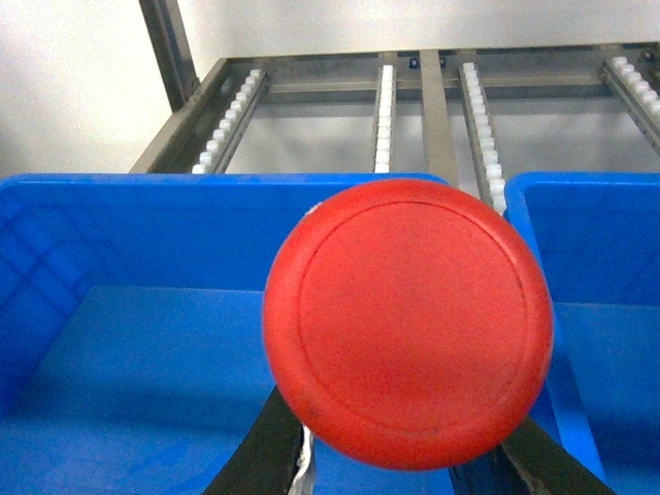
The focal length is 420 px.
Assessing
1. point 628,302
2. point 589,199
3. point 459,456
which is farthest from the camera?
point 628,302

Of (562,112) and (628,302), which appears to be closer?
(628,302)

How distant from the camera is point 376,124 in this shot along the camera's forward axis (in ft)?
2.503

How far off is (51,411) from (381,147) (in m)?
0.576

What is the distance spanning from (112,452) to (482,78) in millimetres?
941

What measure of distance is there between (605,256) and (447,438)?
0.388 metres

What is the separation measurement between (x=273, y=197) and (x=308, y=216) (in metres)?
0.305

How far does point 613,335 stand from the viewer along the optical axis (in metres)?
0.403

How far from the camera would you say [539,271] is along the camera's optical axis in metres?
0.066

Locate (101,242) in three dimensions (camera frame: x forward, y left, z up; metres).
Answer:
(0.439, 0.251, 0.013)

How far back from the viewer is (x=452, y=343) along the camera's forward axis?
0.061 metres

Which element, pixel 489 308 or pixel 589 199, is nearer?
pixel 489 308

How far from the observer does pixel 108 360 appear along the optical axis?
434mm

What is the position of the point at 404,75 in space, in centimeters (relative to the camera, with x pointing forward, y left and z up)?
(90.7, -14.9, 39.6)

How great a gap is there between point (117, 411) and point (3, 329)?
0.134 metres

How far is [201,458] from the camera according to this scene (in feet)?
1.193

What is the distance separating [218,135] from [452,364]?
2.582 feet

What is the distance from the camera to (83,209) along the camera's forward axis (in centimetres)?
40.6

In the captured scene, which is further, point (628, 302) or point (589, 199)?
point (628, 302)

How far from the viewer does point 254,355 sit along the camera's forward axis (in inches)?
16.73

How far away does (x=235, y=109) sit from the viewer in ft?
2.740

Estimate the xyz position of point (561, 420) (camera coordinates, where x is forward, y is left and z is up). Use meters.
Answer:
(0.204, -0.112, -0.083)

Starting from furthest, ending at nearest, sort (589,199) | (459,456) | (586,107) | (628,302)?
(586,107)
(628,302)
(589,199)
(459,456)
